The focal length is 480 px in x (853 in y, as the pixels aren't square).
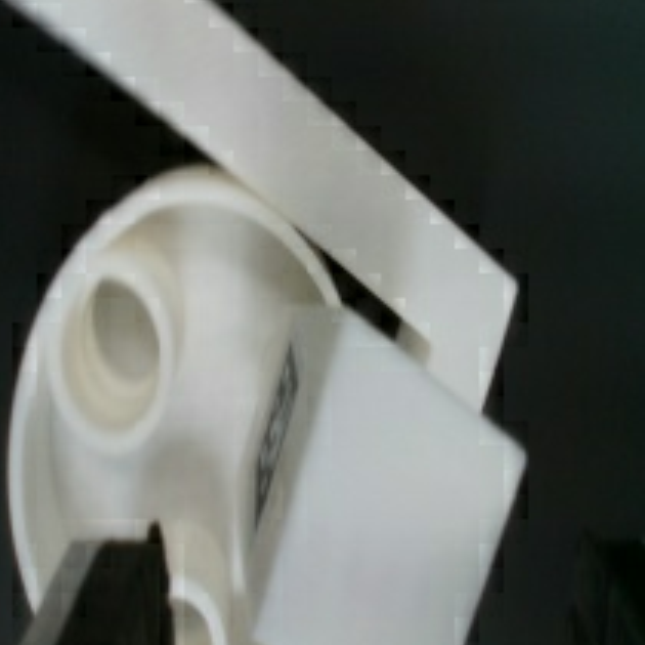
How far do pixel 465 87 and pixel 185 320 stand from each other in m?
0.102

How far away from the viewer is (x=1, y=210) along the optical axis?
0.150 meters

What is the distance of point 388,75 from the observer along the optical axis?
0.158 metres

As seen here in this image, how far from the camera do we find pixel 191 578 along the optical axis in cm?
15.1

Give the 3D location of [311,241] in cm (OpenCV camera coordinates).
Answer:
(-0.3, -1.3, 13.7)

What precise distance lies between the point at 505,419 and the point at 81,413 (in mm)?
142

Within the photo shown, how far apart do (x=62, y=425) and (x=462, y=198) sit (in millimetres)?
137

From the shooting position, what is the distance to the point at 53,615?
6.9 centimetres

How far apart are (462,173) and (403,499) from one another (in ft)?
0.339

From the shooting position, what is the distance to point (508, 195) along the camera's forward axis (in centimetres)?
16.9

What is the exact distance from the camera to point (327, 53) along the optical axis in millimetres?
155

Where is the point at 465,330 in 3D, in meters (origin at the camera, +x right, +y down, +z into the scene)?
(0.042, 0.001, 0.143)

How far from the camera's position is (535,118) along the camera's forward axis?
0.546 feet

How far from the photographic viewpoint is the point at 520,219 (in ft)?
0.560

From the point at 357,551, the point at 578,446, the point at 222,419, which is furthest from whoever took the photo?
the point at 578,446

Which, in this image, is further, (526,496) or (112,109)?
(526,496)

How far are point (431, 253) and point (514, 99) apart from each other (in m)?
0.054

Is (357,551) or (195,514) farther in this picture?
(195,514)

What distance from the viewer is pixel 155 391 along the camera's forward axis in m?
0.140

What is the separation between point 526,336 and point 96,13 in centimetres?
14.9

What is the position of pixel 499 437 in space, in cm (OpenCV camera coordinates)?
(2.9, 1.1, 8.0)

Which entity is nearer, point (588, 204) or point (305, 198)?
point (305, 198)

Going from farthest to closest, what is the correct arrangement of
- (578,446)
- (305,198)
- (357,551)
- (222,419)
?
(578,446), (222,419), (305,198), (357,551)
